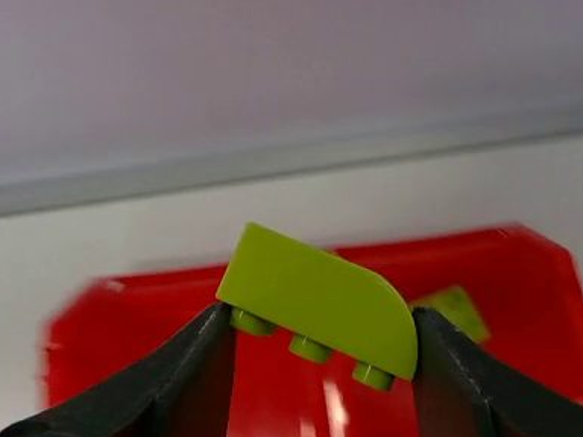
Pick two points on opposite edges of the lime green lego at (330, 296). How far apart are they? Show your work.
True size: about 2.4 cm
Edge pixels: (304, 357), (346, 261)
Apparent size = sqrt((346 - 304)^2 + (357 - 261)^2) = 105 px
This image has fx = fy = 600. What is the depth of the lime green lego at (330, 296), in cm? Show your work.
Depth = focal length * true size / apparent size = 600 * 2.4 / 105 = 13.7 cm
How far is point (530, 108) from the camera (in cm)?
41.3
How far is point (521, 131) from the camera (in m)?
0.406
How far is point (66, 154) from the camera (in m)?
0.389
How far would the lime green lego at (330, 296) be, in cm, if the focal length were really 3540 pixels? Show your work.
Depth = focal length * true size / apparent size = 3540 * 2.4 / 105 = 80.9 cm
